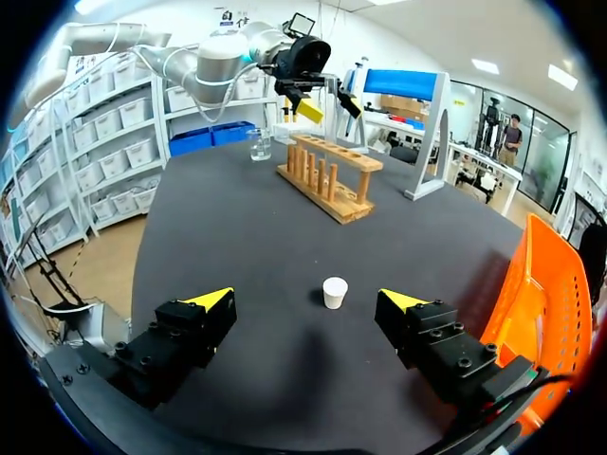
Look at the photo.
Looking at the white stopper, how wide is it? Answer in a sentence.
The width across the white stopper works out to 2.0 centimeters.
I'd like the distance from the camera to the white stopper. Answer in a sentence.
Looking through the camera, the white stopper is about 15.9 centimeters away.
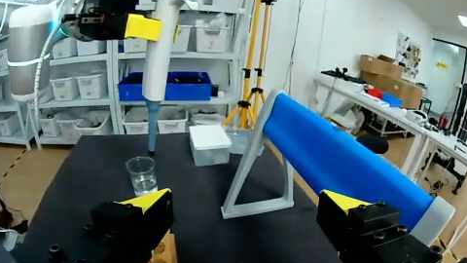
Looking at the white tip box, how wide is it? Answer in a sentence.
The width across the white tip box works out to 11.1 centimeters.
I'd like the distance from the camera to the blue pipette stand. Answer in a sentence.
Looking through the camera, the blue pipette stand is about 18.1 centimeters away.
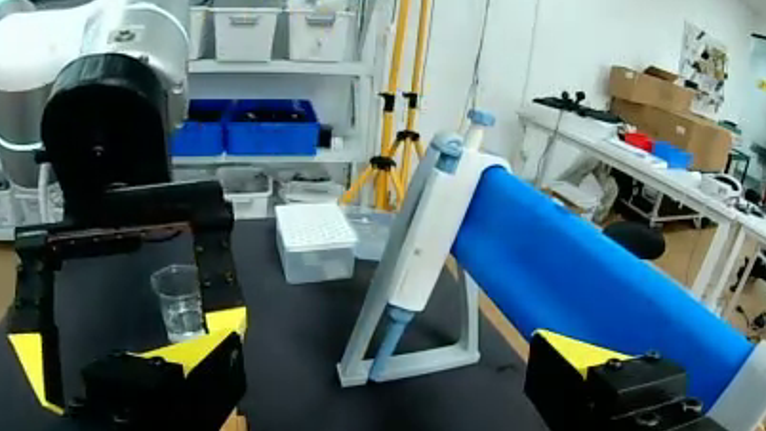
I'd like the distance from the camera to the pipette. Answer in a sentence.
Looking through the camera, the pipette is about 26.1 centimeters away.
